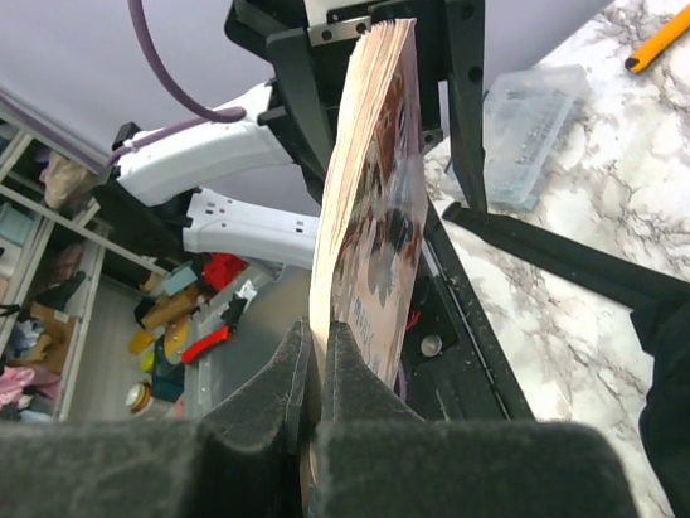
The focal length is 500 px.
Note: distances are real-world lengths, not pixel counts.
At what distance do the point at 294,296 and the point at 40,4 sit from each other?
0.563 m

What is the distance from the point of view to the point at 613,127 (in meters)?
0.601

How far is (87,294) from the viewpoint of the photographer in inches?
103.80

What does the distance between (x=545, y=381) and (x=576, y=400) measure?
37 mm

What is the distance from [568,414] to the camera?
19.00 inches

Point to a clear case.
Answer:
(525, 129)

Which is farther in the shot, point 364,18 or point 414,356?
point 414,356

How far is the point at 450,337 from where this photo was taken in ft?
2.036

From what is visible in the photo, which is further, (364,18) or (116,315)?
(116,315)

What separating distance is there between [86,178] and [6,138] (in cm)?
44.4

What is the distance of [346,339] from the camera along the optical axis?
0.400 feet

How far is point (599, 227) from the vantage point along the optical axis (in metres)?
0.553

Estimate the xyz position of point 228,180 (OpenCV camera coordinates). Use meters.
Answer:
(-0.201, -0.135, 0.854)

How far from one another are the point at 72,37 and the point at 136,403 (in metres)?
2.178

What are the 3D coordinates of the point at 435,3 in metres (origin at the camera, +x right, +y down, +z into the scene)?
(0.049, -0.140, 0.270)

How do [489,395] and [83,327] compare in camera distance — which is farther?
[83,327]

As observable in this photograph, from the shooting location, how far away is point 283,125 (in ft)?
1.361

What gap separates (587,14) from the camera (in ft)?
2.440
